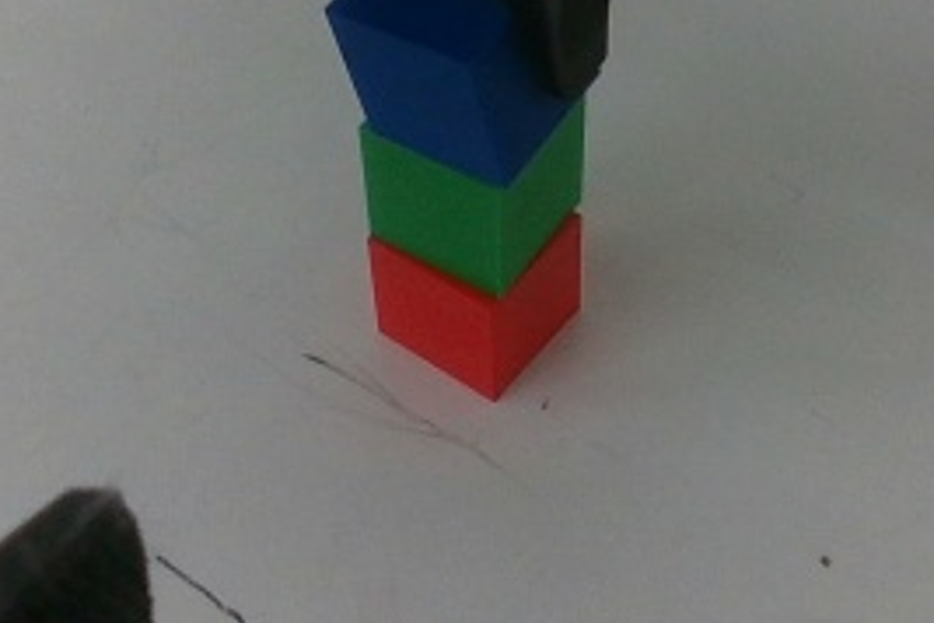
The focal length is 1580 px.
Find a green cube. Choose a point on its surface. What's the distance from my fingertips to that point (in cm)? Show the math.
Where the fingertips would meet: pixel (626, 608), depth ≈ 11.9 cm
Green cube: pixel (470, 225), depth ≈ 47.2 cm
Forward = object depth - fingertip depth = 47.2 - 11.9 = 35.3 cm
Right of the fingertips ≈ -2.5 cm
Down from the fingertips ≈ -1.9 cm
Total distance = √(forward² + right² + down²) = √(35.3² + (-2.5)² + (-1.9)²) = 35.4 cm
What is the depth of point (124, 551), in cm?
10.8
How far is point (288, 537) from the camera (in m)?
0.491
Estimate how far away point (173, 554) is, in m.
0.487
